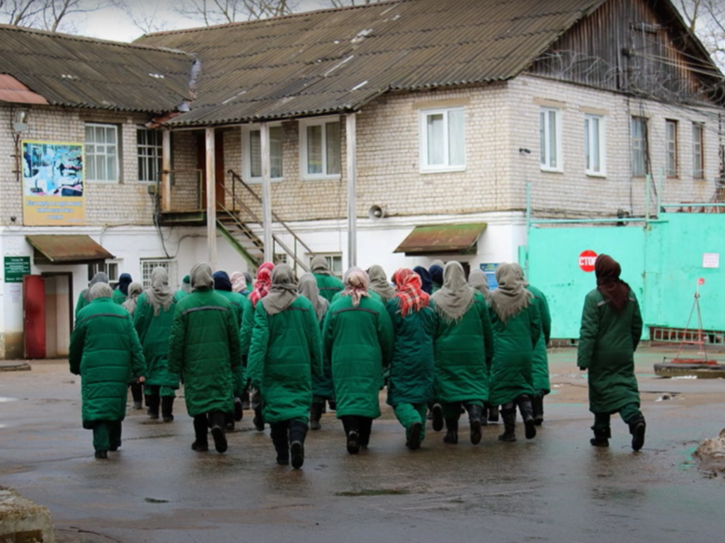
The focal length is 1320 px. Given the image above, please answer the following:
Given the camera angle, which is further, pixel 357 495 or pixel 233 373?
pixel 233 373

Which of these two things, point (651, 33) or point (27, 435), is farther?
point (651, 33)

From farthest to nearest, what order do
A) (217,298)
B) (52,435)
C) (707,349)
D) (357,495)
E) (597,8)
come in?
(597,8) → (707,349) → (52,435) → (217,298) → (357,495)

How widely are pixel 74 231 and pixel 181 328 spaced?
1751 cm

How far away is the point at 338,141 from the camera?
29.6 m

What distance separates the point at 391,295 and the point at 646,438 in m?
3.24

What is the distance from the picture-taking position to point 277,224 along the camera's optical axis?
100 ft

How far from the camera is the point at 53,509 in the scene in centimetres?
948

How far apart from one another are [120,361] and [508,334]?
377 centimetres

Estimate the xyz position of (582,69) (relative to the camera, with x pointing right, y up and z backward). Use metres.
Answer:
(4.86, 4.47, -29.19)

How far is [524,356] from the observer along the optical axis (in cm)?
1300

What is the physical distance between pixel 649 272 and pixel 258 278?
12087 mm

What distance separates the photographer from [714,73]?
3292 cm

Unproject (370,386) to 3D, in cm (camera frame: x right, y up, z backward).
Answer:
(7, -103, -1181)

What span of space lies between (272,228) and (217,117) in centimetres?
292

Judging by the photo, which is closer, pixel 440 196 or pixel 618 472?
pixel 618 472

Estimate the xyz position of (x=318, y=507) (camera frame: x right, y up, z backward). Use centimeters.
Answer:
(-31, -165, -926)

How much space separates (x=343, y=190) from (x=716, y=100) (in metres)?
10.8

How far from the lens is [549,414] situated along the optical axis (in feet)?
49.4

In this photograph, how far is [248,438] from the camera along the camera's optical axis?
13.6 m

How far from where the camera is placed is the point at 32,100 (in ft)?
90.5

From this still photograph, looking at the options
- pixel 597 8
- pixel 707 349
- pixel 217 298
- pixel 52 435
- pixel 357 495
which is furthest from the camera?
pixel 597 8

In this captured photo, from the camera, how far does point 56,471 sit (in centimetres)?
1148
